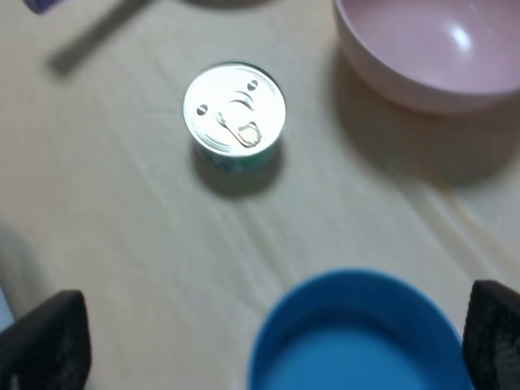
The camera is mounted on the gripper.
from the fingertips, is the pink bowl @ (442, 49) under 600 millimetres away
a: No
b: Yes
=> b: Yes
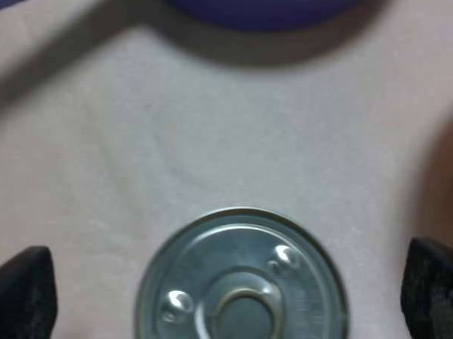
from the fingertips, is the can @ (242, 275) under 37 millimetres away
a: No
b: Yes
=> b: Yes
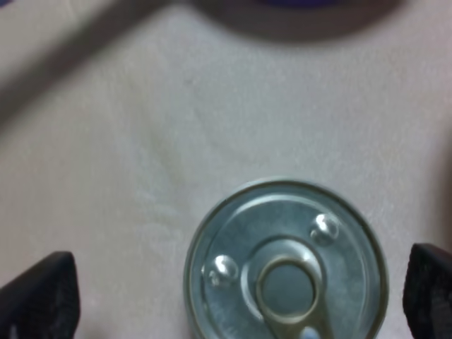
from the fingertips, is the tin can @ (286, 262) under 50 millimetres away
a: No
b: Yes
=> b: Yes
